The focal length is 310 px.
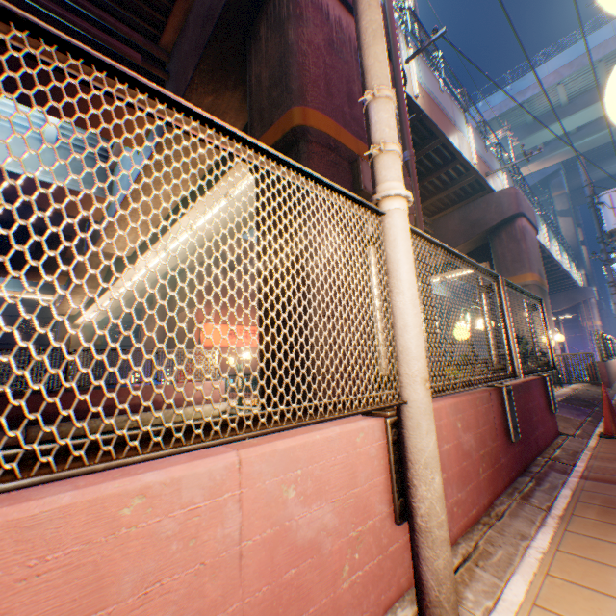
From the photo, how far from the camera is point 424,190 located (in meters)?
14.9

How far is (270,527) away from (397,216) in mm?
1773

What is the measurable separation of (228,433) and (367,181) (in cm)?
479

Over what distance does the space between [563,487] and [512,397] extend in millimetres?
943

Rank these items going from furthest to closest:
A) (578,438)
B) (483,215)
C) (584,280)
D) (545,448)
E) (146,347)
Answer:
(584,280) → (146,347) → (483,215) → (578,438) → (545,448)

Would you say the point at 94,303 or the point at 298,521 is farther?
the point at 94,303

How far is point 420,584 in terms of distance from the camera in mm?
1582

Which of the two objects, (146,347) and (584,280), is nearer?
(146,347)

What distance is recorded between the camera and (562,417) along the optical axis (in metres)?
6.11

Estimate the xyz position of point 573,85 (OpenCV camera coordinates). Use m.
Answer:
(23.39, -19.66, 27.17)

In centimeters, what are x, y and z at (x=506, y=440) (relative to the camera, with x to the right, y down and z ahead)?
(216, 144, 335)

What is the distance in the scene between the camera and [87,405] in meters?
9.49

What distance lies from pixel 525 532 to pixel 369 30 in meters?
3.92

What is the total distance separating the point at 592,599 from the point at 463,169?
15307 millimetres

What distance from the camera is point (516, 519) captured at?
2520 millimetres

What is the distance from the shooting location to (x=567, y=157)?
113 feet

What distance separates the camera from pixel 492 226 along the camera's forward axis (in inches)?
584

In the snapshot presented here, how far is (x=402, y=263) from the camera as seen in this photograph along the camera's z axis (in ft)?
6.15

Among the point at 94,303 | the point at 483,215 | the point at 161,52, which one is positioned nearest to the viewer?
the point at 161,52

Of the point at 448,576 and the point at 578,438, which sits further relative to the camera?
the point at 578,438

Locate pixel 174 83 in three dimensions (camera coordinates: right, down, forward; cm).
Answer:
(-305, -514, 704)

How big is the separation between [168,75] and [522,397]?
31.7ft

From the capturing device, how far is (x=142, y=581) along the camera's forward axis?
0.94 metres
